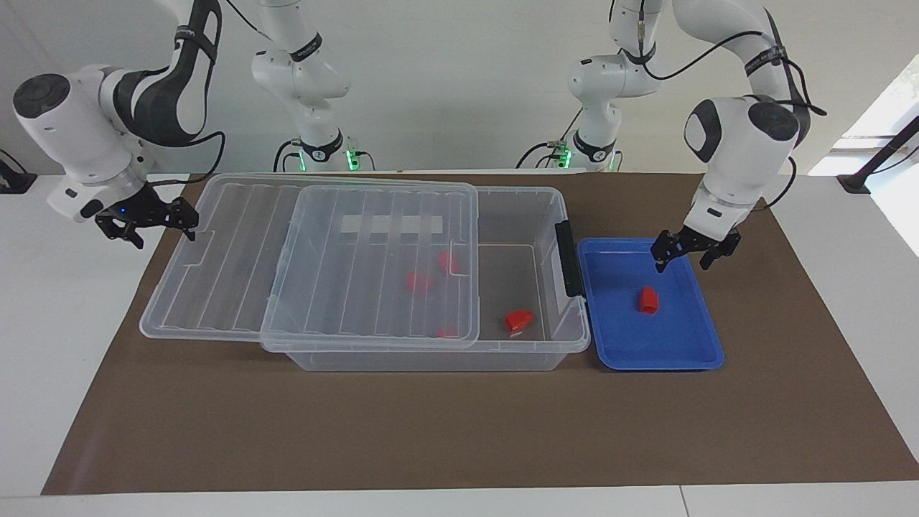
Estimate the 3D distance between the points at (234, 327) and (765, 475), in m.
0.989
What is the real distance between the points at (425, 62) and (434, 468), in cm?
138.5
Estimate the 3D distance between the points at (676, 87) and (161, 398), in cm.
196.5
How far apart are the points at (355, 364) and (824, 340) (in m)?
1.022
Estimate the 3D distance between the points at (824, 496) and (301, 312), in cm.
99.3
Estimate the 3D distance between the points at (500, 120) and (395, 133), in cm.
45.1
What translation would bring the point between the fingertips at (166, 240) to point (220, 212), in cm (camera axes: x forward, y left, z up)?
4.5, -7.9, 5.9
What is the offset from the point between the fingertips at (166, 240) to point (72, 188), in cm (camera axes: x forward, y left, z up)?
-19.8, 0.9, 7.0
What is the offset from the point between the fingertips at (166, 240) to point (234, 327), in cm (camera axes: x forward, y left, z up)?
-9.8, -18.2, -15.4
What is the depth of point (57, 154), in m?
0.600
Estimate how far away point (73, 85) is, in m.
0.582
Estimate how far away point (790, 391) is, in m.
0.901
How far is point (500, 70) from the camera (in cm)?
167.9
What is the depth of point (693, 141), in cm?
72.0
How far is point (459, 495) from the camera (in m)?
0.776
